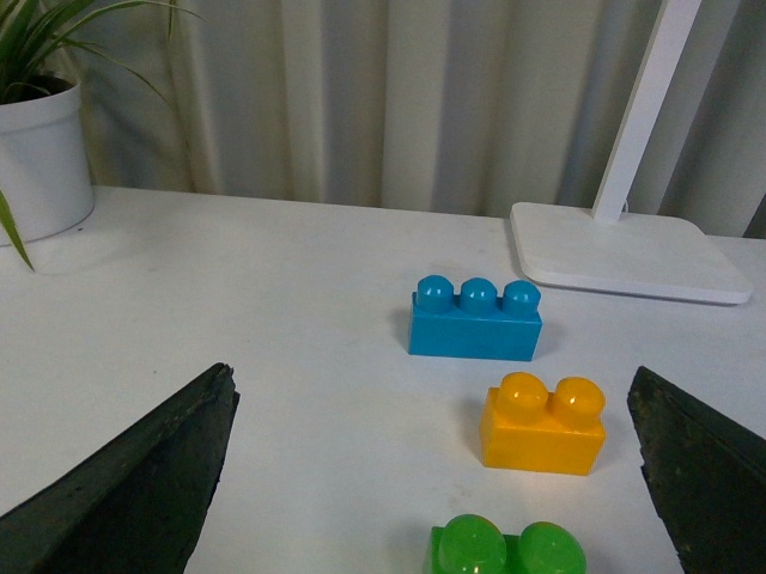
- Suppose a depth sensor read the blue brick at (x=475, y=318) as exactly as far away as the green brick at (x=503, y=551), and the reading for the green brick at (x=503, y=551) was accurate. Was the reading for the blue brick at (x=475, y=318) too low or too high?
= too low
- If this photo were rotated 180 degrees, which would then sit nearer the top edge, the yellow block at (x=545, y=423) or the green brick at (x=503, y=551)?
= the green brick
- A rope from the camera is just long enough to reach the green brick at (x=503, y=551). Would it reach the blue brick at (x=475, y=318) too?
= no
